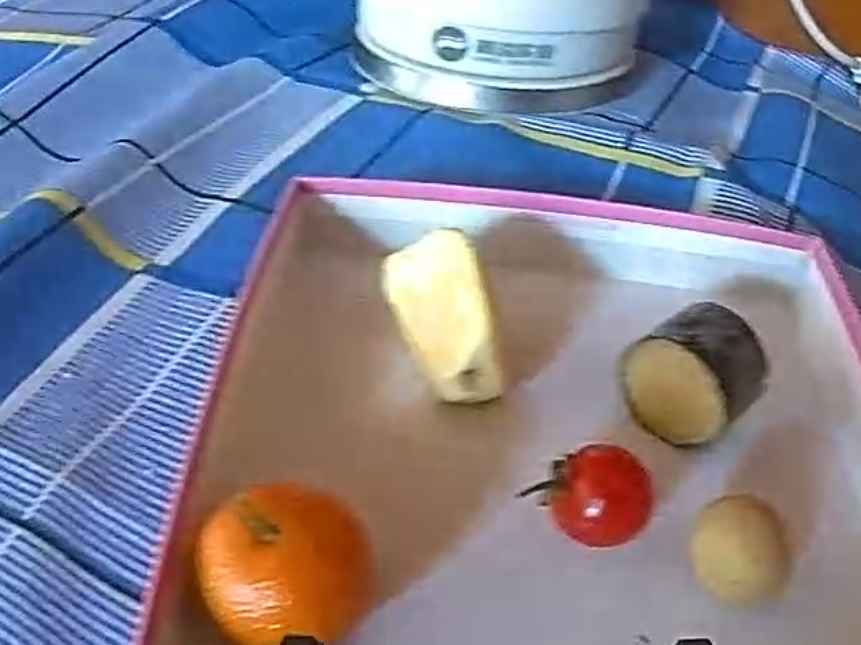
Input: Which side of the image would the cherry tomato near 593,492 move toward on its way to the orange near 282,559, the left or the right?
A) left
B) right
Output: A) left
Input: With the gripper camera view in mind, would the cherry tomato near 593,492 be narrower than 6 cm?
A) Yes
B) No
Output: A) Yes
